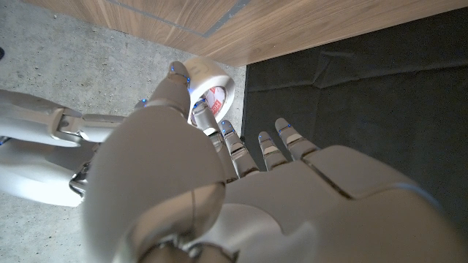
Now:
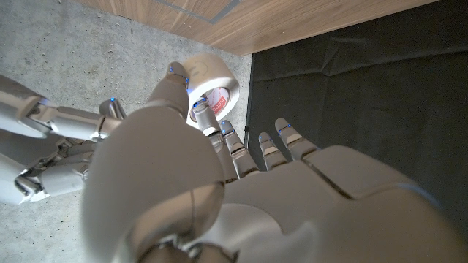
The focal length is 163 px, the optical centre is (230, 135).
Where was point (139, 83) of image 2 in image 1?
[133, 95]
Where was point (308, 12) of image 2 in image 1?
[297, 28]
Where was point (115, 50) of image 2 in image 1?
[109, 63]
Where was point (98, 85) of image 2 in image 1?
[91, 97]
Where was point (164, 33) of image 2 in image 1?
[158, 45]
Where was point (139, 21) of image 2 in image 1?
[133, 35]
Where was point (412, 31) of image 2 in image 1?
[397, 46]
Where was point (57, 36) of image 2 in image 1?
[51, 49]
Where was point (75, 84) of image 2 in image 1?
[68, 96]
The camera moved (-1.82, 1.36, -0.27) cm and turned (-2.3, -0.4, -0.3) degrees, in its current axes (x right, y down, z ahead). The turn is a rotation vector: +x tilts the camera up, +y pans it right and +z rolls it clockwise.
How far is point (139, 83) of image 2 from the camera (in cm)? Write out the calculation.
Match in image 1: (133, 95)
Lens distortion: small
Corrected for the turn = (133, 95) rotated by (2.3, 0.4, 0.3) degrees = (134, 88)
Parallax in x = 134 - 139 = -5 px, too small to triangulate
Depth by eye ≈ 62.8 cm
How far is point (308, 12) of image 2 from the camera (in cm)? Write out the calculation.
Match in image 1: (297, 28)
Lens distortion: small, but non-square pixels can throw off triangulation
Depth by eye ≈ 37.6 cm
